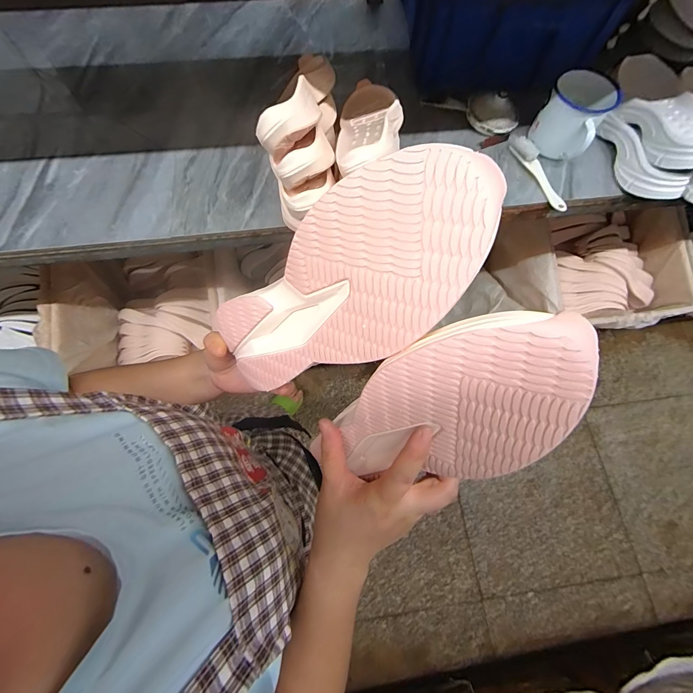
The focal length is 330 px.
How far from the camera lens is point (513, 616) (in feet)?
3.777

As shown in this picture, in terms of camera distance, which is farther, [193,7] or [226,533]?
[193,7]

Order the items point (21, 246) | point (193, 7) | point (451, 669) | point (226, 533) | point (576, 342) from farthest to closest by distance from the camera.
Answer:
point (451, 669) → point (193, 7) → point (21, 246) → point (226, 533) → point (576, 342)

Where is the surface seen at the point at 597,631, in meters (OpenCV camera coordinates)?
(0.839, 0.953, 1.089)

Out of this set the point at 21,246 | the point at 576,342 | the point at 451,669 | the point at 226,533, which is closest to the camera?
the point at 576,342

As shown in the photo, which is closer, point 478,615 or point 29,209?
point 29,209

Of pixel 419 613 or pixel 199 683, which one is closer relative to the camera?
pixel 199 683

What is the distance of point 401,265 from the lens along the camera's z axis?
0.183m

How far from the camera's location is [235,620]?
0.208m

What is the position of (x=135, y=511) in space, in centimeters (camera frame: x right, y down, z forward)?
(-14.3, 11.2, 22.1)

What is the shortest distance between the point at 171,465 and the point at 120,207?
51.3 centimetres

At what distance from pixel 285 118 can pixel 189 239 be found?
270 mm

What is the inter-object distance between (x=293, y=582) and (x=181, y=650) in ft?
0.383

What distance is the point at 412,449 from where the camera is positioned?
21.7cm

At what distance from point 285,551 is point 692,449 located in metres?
1.846

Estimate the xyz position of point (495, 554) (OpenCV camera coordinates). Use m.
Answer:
(0.554, 0.772, 1.211)

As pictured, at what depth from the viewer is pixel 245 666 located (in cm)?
19.8

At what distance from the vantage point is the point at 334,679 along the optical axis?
0.279 m

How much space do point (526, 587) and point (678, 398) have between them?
105.1 centimetres

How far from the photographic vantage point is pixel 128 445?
9.32 inches

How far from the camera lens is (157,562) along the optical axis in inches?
8.31

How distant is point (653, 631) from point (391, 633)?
83.3 centimetres

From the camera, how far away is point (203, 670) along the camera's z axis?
0.601 ft
